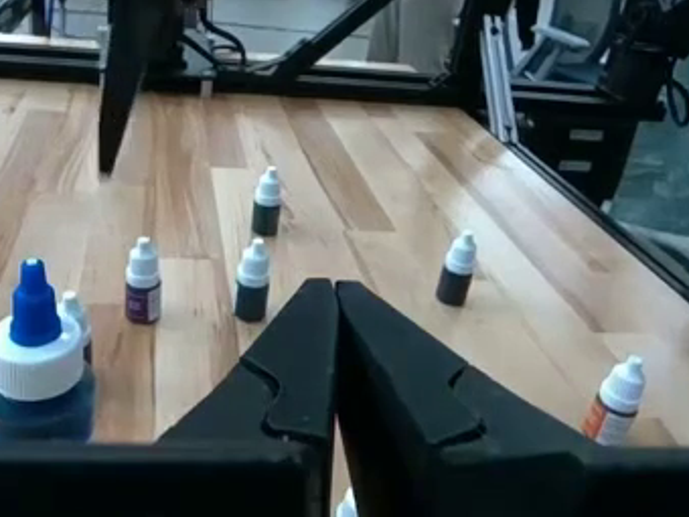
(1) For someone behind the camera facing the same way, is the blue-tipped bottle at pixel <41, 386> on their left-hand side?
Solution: Yes
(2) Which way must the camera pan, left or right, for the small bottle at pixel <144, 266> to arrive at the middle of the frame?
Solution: Left
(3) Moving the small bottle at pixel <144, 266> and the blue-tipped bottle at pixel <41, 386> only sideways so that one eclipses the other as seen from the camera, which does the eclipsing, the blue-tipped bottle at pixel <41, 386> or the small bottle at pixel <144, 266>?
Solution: The blue-tipped bottle
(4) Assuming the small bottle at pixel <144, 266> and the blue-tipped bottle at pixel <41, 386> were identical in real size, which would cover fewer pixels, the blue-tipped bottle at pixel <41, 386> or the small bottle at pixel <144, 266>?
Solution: The small bottle
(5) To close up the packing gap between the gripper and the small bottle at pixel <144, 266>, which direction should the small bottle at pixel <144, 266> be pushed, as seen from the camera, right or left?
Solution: Right
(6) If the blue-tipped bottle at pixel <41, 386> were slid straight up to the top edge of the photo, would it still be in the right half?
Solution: No
